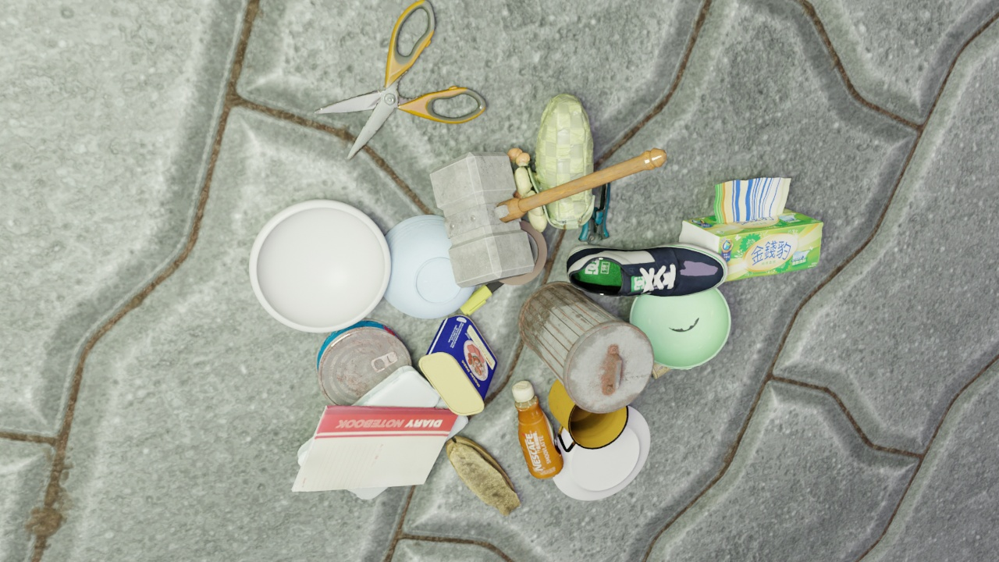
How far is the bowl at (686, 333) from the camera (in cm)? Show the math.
Edge pixels: (628, 319), (731, 319)
Real span ≈ 16.2 cm
Apparent span = 731 − 628 = 103 px
Focal length ≈ 720 px
Distance from the camera = focal length × real span / apparent span = 720 × 16.2 / 103 = 113.2 cm
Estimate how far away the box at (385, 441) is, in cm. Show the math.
Edge pixels: (292, 491), (435, 389)
Real span ≈ 25.4 cm
Apparent span = √((435 − 292)² + (491 − 389)²) = 176 px
Distance from the camera = focal length × real span / apparent span = 720 × 25.4 / 176 = 103.9 cm
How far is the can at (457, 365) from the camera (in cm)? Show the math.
Edge pixels: (432, 339), (483, 409)
Real span ≈ 12.4 cm
Apparent span = √((483 − 432)² + (409 − 339)²) = 87 px
Distance from the camera = focal length × real span / apparent span = 720 × 12.4 / 87 = 102.6 cm
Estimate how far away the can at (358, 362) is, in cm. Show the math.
Edge pixels: (320, 387), (396, 334)
Real span ≈ 13.1 cm
Apparent span = √((396 − 320)² + (387 − 334)²) = 93 px
Distance from the camera = focal length × real span / apparent span = 720 × 13.1 / 93 = 101.4 cm
